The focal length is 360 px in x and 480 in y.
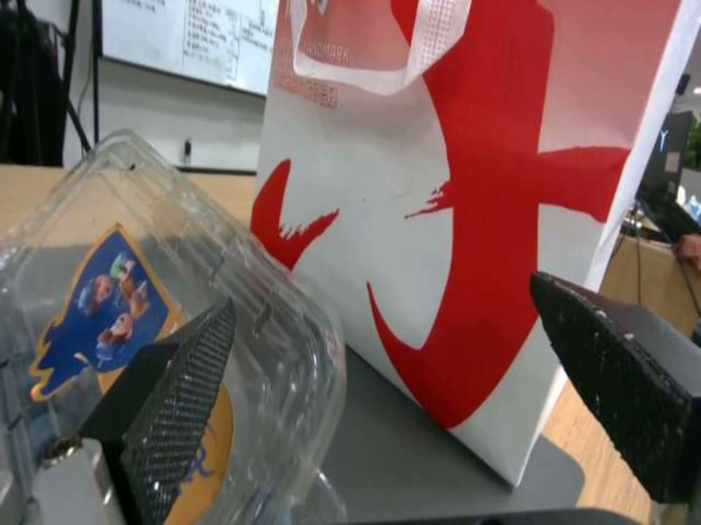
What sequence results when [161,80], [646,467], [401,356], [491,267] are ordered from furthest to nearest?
[161,80]
[401,356]
[491,267]
[646,467]

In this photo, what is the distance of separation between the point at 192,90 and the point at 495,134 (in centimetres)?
287.5

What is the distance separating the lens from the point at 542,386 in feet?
0.659

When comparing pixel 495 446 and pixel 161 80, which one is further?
pixel 161 80

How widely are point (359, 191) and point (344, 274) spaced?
0.052 metres

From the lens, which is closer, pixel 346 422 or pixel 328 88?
pixel 346 422

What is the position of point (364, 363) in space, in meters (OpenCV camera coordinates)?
(0.012, 0.056, 0.278)

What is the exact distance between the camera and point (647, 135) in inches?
7.26

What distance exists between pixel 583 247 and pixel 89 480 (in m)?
0.207

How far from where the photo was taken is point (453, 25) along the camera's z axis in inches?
6.59

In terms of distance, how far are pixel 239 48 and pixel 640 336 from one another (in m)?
2.845

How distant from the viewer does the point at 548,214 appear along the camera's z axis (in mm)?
190

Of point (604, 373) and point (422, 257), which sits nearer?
point (604, 373)

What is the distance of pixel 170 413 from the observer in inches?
3.20

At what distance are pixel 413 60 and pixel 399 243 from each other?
0.095 meters

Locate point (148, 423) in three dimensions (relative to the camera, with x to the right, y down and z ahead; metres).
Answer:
(-0.041, 0.024, 0.073)

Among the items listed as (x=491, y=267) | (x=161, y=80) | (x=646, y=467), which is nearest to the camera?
(x=646, y=467)

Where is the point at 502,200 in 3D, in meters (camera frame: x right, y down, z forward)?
(0.087, -0.028, 0.202)

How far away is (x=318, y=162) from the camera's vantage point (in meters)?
0.288

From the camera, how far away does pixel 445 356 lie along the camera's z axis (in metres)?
0.235

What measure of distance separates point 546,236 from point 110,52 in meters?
2.500

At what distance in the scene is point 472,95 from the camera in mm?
202

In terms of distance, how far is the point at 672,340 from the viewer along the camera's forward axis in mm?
79
